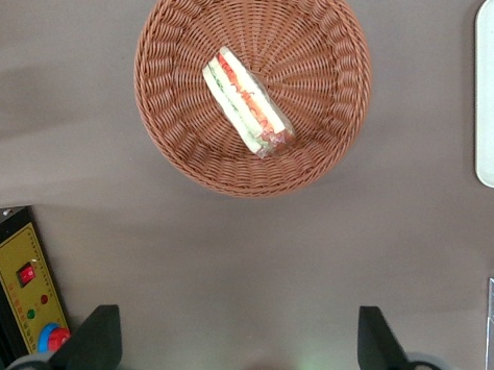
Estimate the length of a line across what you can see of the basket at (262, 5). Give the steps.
Real span ≈ 29.0 cm
Edges: (134, 75), (370, 75)
Apparent span = 370 - 134 = 236 px
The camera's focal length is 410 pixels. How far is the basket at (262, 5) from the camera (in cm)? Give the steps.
Depth = focal length · real span / apparent span = 410 · 29.0 / 236 = 50.4 cm
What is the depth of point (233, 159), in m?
0.57
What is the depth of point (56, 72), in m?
0.55
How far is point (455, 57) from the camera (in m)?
0.54
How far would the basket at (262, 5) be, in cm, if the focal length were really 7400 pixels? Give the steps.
Depth = focal length · real span / apparent span = 7400 · 29.0 / 236 = 909.3 cm
